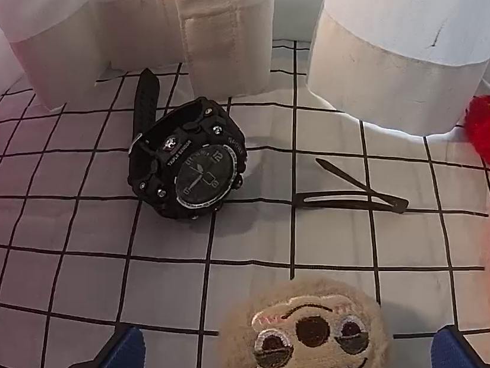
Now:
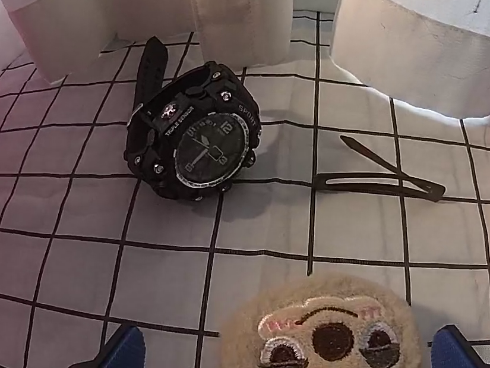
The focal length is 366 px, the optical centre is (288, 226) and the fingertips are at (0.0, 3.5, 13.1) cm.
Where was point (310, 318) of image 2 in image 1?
[294, 313]
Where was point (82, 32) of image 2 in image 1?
[79, 62]
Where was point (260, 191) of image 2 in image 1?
[247, 210]
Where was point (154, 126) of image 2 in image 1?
[156, 157]
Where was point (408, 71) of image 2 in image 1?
[375, 98]
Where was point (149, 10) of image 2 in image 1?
[141, 43]
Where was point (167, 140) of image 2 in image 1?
[169, 169]
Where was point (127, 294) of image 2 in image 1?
[135, 302]
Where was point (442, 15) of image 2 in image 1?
[404, 50]
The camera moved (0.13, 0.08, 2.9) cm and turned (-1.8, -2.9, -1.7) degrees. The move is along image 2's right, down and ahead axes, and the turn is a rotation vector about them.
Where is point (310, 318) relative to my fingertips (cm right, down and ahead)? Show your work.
Match in image 1: (294, 313)
Lens distortion: small
With the camera's turn undone = (294, 313) rotated by (1.8, 2.9, 1.7) degrees = (310, 302)
Parallax in y = 302 - 318 = -16 px
Pixels from centre = 302 - 226 = 76 px
Depth = (focal length × move down - pixels from centre × move ahead) / parallax = (366 × 0.08 - 76 × 2.9) / (-16) = (29.28 - 220.4) / (-16) = -191.12 / (-16) = 11.9 cm
Right of the camera = (x - centre x) × depth / focal length = (310 - 288) × 11.9 / 366 = 0.7 cm
Down from the camera = (y - centre y) × depth / focal length = (318 - 226) × 11.9 / 366 = 3.0 cm
Offset = (right, down, depth) - fingertips = (0.7, 3.0, 11.9) - (0.0, 3.5, 13.1) = (0.7, -0.5, -1.2) cm
Would the fingertips close on that exact spot? yes
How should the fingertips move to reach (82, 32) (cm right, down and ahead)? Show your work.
Match in image 1: (79, 62)
Lens distortion: too large to triangulate
Depth by eye ≈ 20.8 cm
Right of the camera ≈ -15.0 cm
Down from the camera ≈ -14.2 cm
Offset = (right, down, depth) - fingertips = (-15.0, -14.2, 20.8) - (0.0, 3.5, 13.1) = (-15.0, -17.7, 7.7) cm
Would the fingertips close on that exact spot? no
